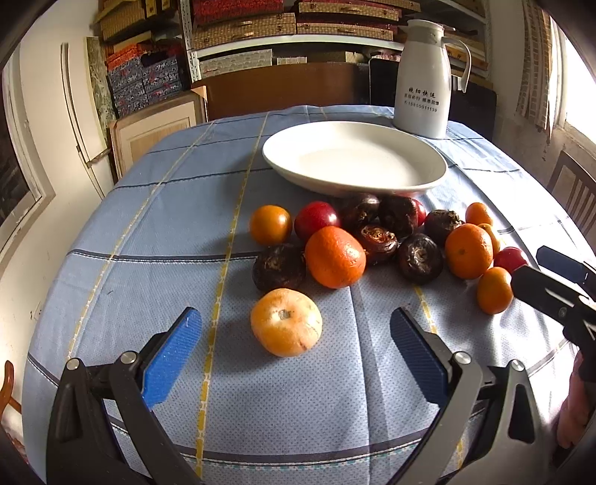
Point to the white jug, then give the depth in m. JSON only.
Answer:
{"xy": [427, 78], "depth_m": 0.333}

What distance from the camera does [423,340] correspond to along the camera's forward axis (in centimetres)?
7.7

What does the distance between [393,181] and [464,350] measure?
215mm

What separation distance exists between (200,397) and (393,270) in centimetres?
17.6

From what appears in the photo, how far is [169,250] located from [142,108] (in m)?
1.37

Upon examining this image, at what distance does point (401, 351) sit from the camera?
0.10 metres

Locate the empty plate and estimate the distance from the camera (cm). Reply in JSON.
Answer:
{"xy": [354, 164], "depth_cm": 30.0}

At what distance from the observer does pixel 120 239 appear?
232 millimetres

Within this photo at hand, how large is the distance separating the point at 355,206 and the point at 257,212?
0.275 feet

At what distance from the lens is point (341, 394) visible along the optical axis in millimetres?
115

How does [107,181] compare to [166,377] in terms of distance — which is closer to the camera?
[166,377]

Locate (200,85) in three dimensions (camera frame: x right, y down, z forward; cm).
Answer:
(-50.2, -85.2, 92.6)

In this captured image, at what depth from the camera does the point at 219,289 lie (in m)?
0.18

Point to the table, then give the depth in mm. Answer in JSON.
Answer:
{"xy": [157, 231], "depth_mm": 237}

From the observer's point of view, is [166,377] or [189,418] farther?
[189,418]

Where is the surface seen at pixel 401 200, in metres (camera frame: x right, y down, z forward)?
(0.093, -0.040, 0.183)

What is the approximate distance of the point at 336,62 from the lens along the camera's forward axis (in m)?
0.94

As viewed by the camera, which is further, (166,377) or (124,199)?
(124,199)

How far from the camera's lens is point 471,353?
4.55 inches

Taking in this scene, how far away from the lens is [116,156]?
3.238 feet
